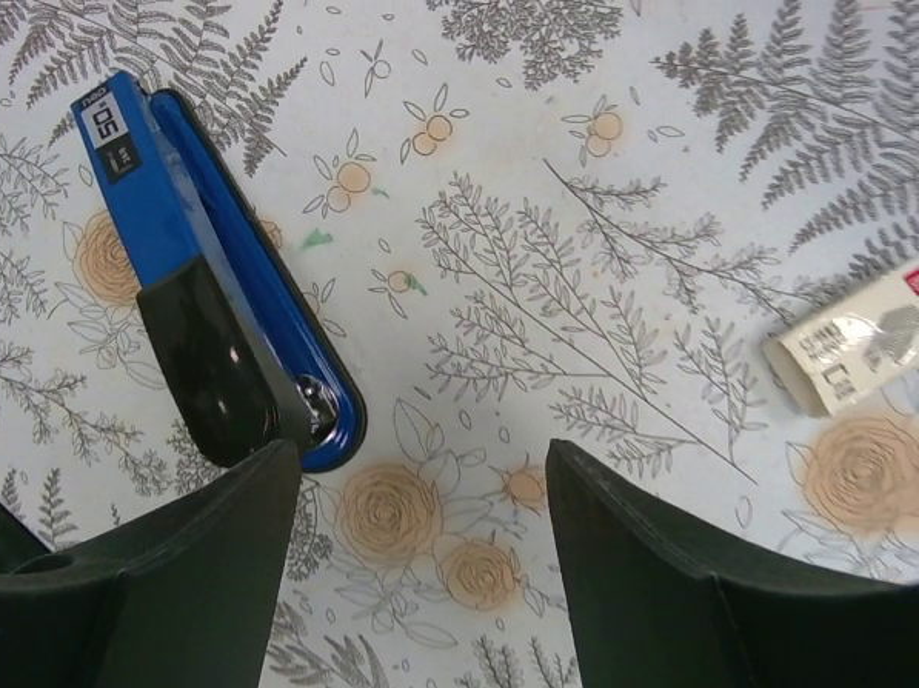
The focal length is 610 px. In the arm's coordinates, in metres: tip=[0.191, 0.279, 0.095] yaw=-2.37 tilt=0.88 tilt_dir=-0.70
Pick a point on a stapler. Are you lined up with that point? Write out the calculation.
Stapler: pixel (257, 376)
Spot straight below the gripper: (449, 428)
Offset right in the picture: about -0.048 m
Offset up in the picture: about 0.018 m
Picture right, in the arm's axes = (cos(yaw), sin(yaw)) = (cos(-2.37), sin(-2.37)) = (-0.717, -0.697)
Picture up, in the arm's axes = (-sin(yaw), cos(yaw)) = (0.697, -0.717)
Move = offset right * picture right + offset up * picture up = -0.048 * (-0.717, -0.697) + 0.018 * (0.697, -0.717) = (0.047, 0.021) m
Target = tip + move = (0.191, 0.279) + (0.047, 0.021) = (0.238, 0.300) m
Length of the move = sqrt(0.047^2 + 0.021^2) = 0.051 m
Lined up (within 0.02 m)? 0.051 >= 0.02, so no
